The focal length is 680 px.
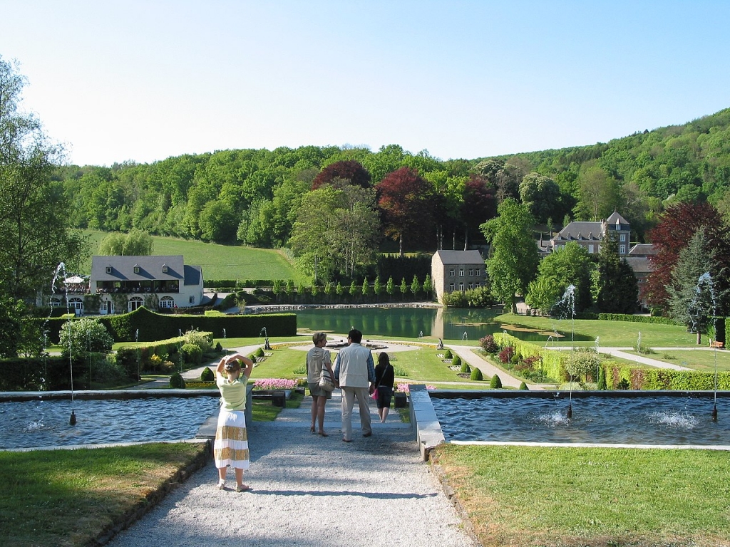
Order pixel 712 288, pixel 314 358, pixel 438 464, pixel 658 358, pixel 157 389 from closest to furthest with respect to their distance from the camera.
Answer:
pixel 438 464, pixel 314 358, pixel 157 389, pixel 658 358, pixel 712 288

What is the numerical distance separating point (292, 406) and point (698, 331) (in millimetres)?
31986

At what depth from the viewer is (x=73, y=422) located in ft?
42.7

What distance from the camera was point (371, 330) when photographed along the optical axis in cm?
5500

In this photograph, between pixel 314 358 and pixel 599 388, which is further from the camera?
pixel 599 388

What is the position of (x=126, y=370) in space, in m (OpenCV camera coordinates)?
(-8.70, 3.53, 24.78)

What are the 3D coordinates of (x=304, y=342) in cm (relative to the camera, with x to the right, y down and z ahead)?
(-355, 409, 4000)

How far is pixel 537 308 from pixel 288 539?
197 ft

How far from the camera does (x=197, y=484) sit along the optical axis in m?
8.58

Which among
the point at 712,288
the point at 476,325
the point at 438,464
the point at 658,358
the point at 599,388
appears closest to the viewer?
the point at 438,464

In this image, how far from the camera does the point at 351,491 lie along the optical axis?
8219mm

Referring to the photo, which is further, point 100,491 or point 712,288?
point 712,288

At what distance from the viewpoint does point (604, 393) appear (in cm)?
1590

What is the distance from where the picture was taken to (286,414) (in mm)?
14078

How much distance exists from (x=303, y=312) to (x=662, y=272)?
120ft

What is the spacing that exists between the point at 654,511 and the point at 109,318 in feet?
129

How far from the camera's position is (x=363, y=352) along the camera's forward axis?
35.9 ft

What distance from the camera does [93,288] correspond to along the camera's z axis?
209 feet

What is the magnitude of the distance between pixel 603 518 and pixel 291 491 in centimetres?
356

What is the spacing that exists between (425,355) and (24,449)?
25.3m

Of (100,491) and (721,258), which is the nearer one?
(100,491)

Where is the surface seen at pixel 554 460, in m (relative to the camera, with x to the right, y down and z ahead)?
(2.57, 2.53, 9.18)

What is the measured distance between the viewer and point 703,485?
7953 millimetres
